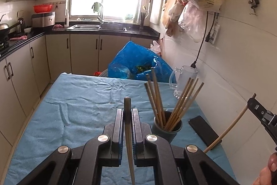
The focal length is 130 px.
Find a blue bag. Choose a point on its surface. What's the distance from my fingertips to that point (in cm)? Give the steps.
Where the fingertips would meet: at (127, 112), depth: about 13.1 cm
Blue bag: at (139, 64), depth: about 95.3 cm
Forward = object depth - fingertip depth = 95.3 - 13.1 = 82.2 cm
Right of the fingertips: about 8.8 cm
Down from the fingertips: about -14.0 cm
Total distance = sqrt(forward^2 + right^2 + down^2) = sqrt(82.2^2 + 8.8^2 + (-14.0)^2) = 83.8 cm
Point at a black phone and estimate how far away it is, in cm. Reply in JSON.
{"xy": [203, 130], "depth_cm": 41.3}
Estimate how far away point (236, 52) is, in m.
0.431
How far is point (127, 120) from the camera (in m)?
0.117
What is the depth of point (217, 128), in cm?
51.5
